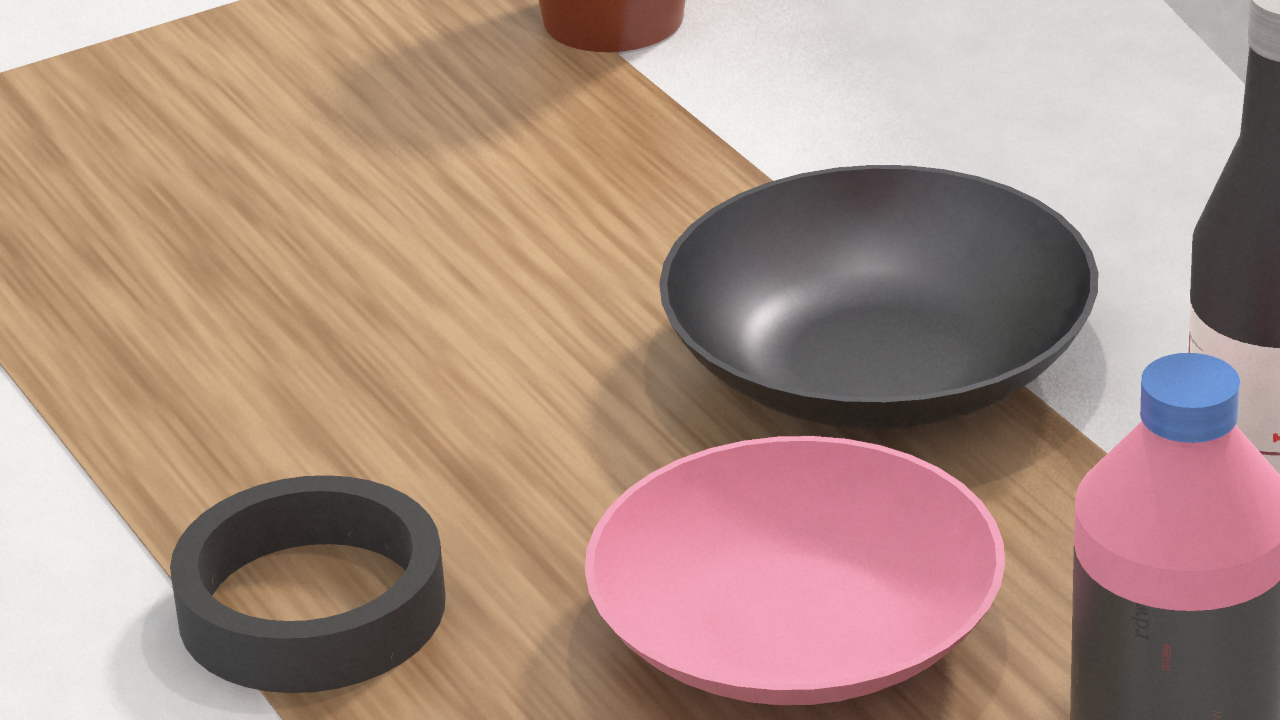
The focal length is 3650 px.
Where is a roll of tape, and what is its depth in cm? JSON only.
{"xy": [314, 641], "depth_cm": 125.1}
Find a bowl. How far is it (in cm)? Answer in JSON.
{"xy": [879, 293], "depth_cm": 144.7}
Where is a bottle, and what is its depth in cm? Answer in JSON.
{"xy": [1178, 560], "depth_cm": 111.9}
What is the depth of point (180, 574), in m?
1.283
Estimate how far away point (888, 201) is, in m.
1.459
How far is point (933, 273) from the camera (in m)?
1.448
